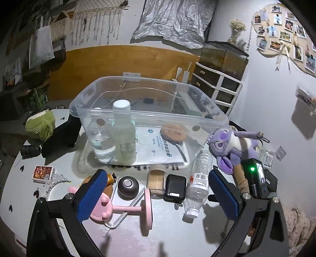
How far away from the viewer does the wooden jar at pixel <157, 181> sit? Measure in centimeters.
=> Depth: 30.5 cm.
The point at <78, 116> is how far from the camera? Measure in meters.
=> Approximately 0.200 m.
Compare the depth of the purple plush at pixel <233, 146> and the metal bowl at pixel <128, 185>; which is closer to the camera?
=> The metal bowl is nearer.
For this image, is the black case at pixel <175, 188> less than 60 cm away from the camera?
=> yes
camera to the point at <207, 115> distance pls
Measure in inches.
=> It's 13.7 in away.
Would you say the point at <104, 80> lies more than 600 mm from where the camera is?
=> no
